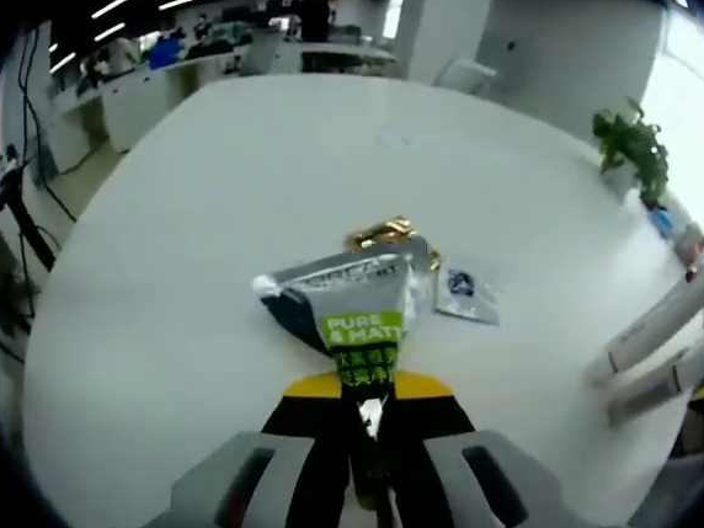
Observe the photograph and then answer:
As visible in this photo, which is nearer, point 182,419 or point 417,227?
point 182,419

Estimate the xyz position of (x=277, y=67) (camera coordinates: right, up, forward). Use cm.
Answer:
(-57.9, 143.6, 147.3)

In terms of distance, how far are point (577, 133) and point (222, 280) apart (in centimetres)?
286.6

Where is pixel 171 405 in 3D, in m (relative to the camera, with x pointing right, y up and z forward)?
(-0.114, -0.089, 0.116)

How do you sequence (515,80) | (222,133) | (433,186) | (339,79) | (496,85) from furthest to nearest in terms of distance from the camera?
(496,85) > (515,80) > (339,79) > (222,133) > (433,186)

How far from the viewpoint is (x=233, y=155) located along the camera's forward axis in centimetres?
29.5

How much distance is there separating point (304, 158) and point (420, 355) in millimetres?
258

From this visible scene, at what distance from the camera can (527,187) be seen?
0.337 meters

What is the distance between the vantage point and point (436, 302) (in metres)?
0.188

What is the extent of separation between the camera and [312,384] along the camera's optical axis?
0.312 feet

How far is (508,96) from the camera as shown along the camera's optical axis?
7.121 ft

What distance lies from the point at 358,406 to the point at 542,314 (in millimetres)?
197

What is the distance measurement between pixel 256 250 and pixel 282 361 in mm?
94

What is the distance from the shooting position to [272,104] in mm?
442

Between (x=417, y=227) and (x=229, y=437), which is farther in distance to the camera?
(x=417, y=227)

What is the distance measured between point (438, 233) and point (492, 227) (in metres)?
0.075

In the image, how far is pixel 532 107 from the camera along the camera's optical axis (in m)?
1.932

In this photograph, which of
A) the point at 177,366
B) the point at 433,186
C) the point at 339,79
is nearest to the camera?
the point at 177,366

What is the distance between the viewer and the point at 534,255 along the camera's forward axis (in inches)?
9.32

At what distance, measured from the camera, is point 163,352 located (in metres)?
0.137

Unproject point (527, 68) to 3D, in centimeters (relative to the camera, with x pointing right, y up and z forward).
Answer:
(189.2, 213.6, 176.1)

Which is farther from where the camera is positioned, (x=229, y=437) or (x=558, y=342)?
(x=558, y=342)

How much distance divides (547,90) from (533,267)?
290.0 cm
